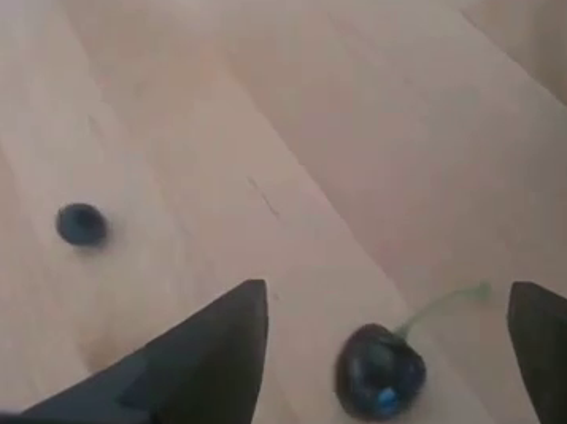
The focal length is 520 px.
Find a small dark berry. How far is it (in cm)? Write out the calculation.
Pixel: (80, 221)
Edge pixels: (81, 204), (81, 246)
Span in the image = 246 − 204 = 42 px
Real span ≈ 1.6 cm
Distance from the camera = focal length × real span / span in the image = 520 × 1.6 / 42 = 19.8 cm
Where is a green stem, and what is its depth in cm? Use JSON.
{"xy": [439, 304], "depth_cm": 17.2}
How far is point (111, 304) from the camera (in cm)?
18.2
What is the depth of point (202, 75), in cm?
23.6
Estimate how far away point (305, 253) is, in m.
0.19
